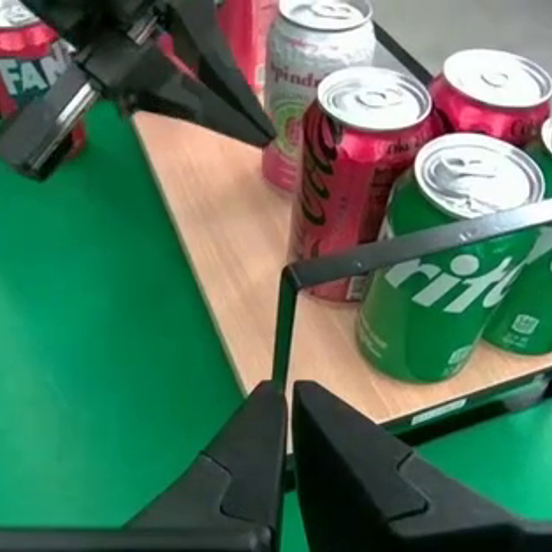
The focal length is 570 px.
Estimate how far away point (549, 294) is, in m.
0.273
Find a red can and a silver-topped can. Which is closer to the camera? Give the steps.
Red can: pixel (491, 88), depth: about 27.8 cm
Silver-topped can: pixel (320, 36), depth: about 31.8 cm
Compare the depths: 27.8 < 31.8
Answer: red can
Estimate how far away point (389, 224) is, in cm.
25.0
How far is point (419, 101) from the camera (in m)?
0.269
